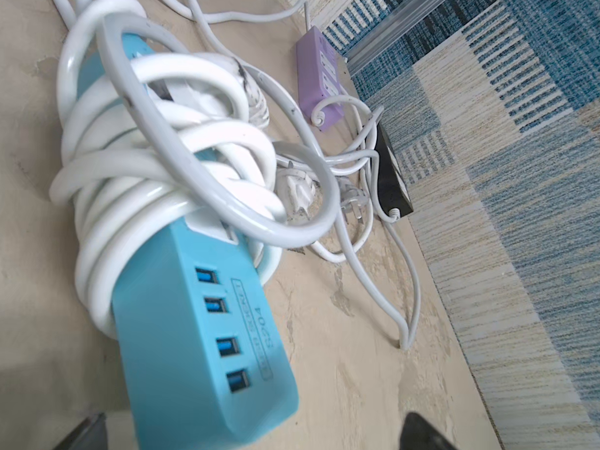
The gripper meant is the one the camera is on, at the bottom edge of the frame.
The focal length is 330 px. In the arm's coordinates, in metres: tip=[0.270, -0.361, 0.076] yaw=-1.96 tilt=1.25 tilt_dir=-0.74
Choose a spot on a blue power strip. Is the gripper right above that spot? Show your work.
Blue power strip: pixel (204, 360)
Where the gripper would land: (256, 426)
Offset right in the image ≈ -0.025 m
Offset up in the image ≈ 0.010 m
Image right, in the arm's axes = (cos(yaw), sin(yaw)) = (cos(-1.96), sin(-1.96)) = (-0.379, -0.925)
Image up, in the arm's axes = (-sin(yaw), cos(yaw)) = (0.925, -0.379)
Move = offset right * image right + offset up * image up = -0.025 * (-0.379, -0.925) + 0.010 * (0.925, -0.379) = (0.019, 0.019) m
New position = tip + move = (0.270, -0.361) + (0.019, 0.019) = (0.289, -0.342) m
Length of the move = sqrt(0.019^2 + 0.019^2) = 0.027 m
Lined up (within 0.02 m)? 0.027 >= 0.02, so no
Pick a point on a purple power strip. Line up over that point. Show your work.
Purple power strip: pixel (319, 84)
Where the gripper would land: (256, 426)
Offset right in the image ≈ 0.114 m
Offset up in the image ≈ 0.330 m
Image right, in the arm's axes = (cos(yaw), sin(yaw)) = (cos(-1.96), sin(-1.96)) = (-0.379, -0.925)
Image up, in the arm's axes = (-sin(yaw), cos(yaw)) = (0.925, -0.379)
Move = offset right * image right + offset up * image up = 0.114 * (-0.379, -0.925) + 0.330 * (0.925, -0.379) = (0.262, -0.231) m
New position = tip + move = (0.270, -0.361) + (0.262, -0.231) = (0.532, -0.592) m
Length of the move = sqrt(0.262^2 + (-0.231)^2) = 0.349 m
Lined up to begin with (within 0.02 m)? 0.349 >= 0.02, so no
